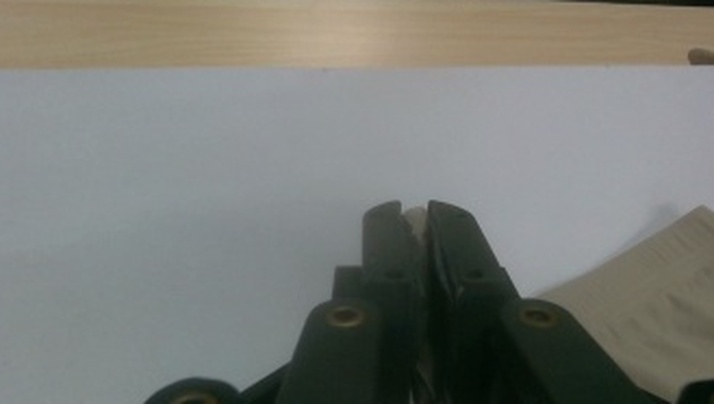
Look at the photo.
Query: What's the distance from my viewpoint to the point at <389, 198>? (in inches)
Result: Approximately 8.8in.
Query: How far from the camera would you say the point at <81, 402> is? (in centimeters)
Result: Looks like 15.3cm.
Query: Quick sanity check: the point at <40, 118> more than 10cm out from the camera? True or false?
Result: True.
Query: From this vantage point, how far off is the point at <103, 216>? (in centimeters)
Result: Roughly 19.0cm from the viewpoint.
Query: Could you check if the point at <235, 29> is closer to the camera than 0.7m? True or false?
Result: True.
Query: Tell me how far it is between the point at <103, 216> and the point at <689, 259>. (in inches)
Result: ~10.7in
